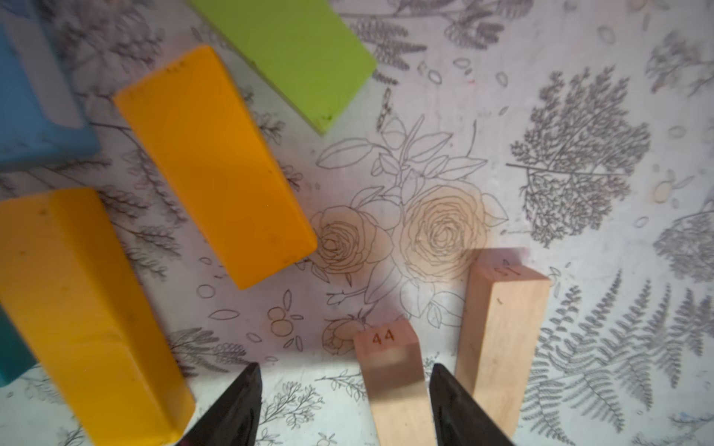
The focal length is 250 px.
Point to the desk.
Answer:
(425, 115)

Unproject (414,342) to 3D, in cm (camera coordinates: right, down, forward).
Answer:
(2.5, 3.9, 9.4)

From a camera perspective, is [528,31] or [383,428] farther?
[383,428]

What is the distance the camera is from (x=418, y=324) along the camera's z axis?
109 millimetres

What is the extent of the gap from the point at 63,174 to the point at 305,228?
0.079 m

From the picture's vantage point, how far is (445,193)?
0.094 metres

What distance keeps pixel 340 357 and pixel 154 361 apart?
0.070 metres

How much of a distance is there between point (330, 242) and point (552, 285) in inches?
3.97

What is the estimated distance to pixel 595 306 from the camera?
0.117m

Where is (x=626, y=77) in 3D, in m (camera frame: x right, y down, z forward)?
(0.101, -0.052, 0.090)

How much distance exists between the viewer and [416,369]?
0.097m

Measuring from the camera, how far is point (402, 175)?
91 millimetres

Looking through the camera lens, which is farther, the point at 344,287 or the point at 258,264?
the point at 344,287

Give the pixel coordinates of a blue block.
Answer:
(35,97)

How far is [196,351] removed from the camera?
0.100 m

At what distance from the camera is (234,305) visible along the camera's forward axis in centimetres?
9.6

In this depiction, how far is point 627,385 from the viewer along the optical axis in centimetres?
13.4

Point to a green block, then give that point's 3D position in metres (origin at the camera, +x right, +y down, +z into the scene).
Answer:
[294,49], at (-0.015, -0.046, 0.068)

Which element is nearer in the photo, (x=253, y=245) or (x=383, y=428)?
(x=253, y=245)
